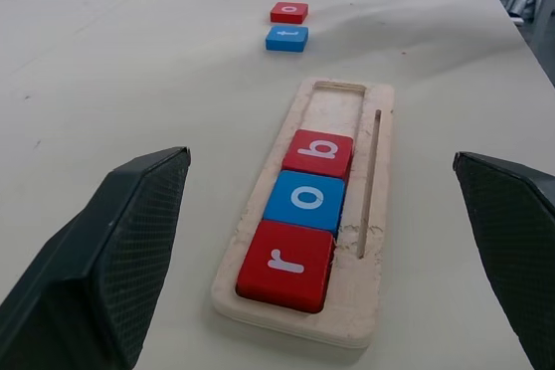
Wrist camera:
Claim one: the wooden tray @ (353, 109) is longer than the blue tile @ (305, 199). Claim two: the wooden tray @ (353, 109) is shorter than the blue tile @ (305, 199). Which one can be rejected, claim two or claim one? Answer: Claim two
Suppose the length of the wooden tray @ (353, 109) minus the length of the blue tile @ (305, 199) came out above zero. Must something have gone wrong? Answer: No
